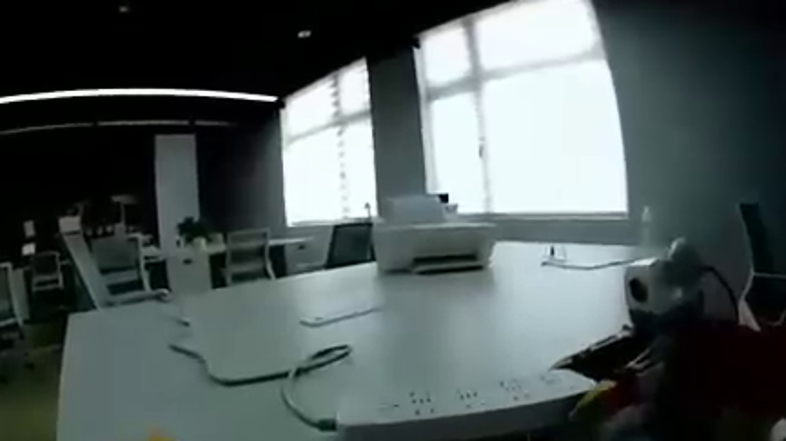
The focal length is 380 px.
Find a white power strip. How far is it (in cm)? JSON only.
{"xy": [409, 420], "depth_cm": 27.7}
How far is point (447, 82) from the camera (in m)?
3.045
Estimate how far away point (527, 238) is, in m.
2.748
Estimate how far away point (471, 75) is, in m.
2.849
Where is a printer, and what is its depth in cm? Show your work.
Position in the image: (420, 238)
Edges: (374, 234), (494, 234)
Apparent size = 494 - 374 = 120 px
Real size ≈ 43.8 cm
Distance = focal length * real size / apparent size = 380 * 43.8 / 120 = 138.7 cm
